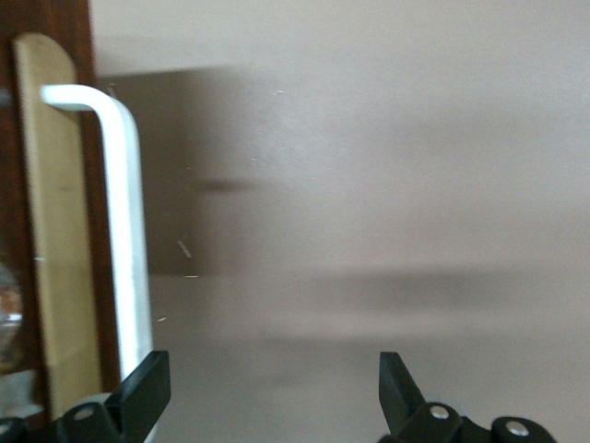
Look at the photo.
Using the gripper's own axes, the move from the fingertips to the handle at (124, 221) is 0.07 metres left, 0.06 metres up and 0.02 metres forward.
